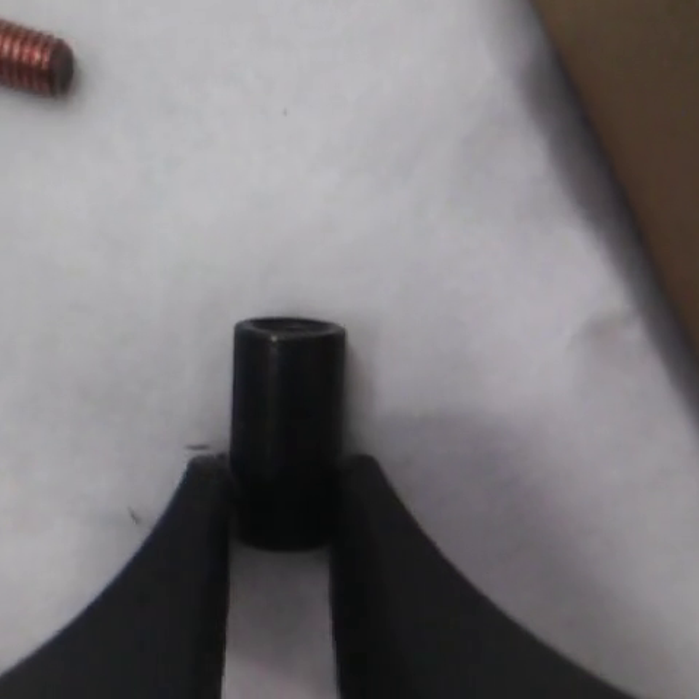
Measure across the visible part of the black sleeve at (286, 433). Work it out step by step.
True size ~ 1.8 cm
Endpoints: (231, 432), (343, 435)
Apparent size = sqrt((343 - 231)**2 + (435 - 432)**2) = 112 px
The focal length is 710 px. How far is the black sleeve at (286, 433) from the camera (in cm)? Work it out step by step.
Distance = focal length * true size / apparent size = 710 * 1.8 / 112 = 11.4 cm
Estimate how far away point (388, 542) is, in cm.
9.0
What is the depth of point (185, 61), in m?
0.117
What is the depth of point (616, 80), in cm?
9.9
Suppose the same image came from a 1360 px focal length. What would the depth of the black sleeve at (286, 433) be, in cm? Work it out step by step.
Distance = focal length * true size / apparent size = 1360 * 1.8 / 112 = 21.9 cm
